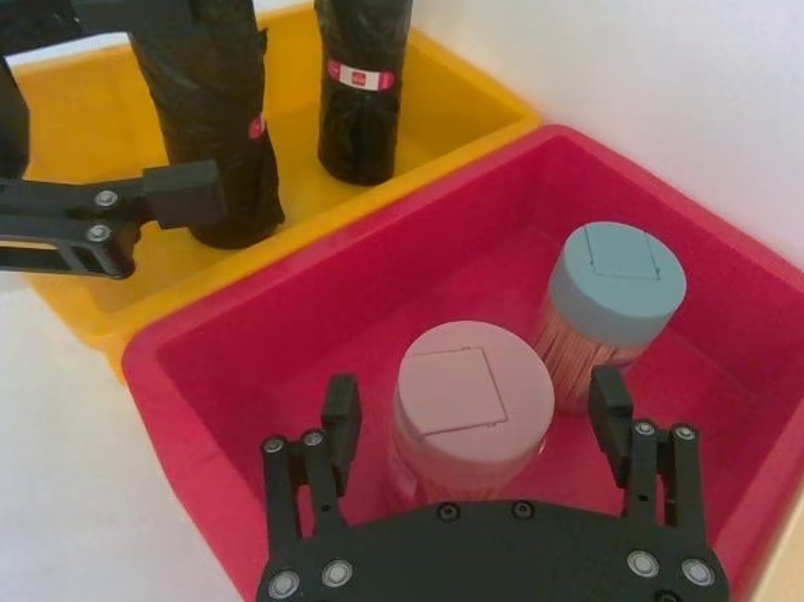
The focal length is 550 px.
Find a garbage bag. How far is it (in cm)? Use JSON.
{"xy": [203, 73], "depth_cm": 20.8}
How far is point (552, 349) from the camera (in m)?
0.227
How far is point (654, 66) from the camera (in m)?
0.256
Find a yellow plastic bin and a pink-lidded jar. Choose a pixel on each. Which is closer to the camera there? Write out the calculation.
Yellow plastic bin: pixel (94, 126), depth ≈ 28.8 cm
Pink-lidded jar: pixel (474, 392), depth ≈ 16.3 cm
Depths: 16.3 < 28.8
Closer to the camera: pink-lidded jar
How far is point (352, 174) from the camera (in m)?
0.323
